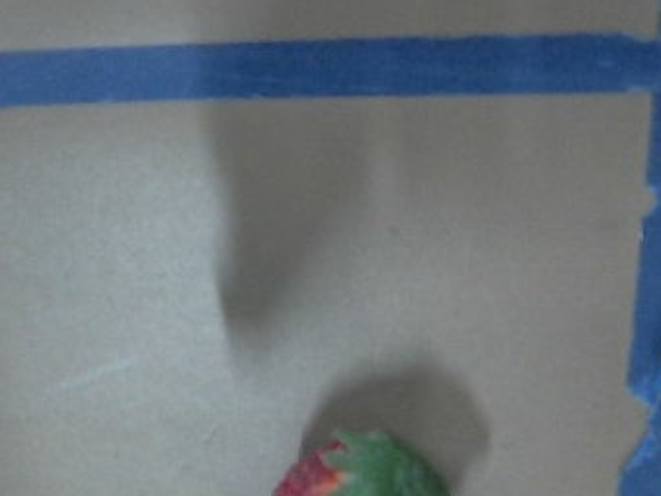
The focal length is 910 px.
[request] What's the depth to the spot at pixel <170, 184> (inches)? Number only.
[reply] 6.4
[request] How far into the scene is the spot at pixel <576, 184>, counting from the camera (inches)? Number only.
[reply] 6.1
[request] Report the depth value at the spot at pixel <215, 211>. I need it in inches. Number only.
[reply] 6.4
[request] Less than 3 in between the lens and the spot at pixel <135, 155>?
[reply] no
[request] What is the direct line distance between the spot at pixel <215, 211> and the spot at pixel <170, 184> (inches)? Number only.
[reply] 0.4
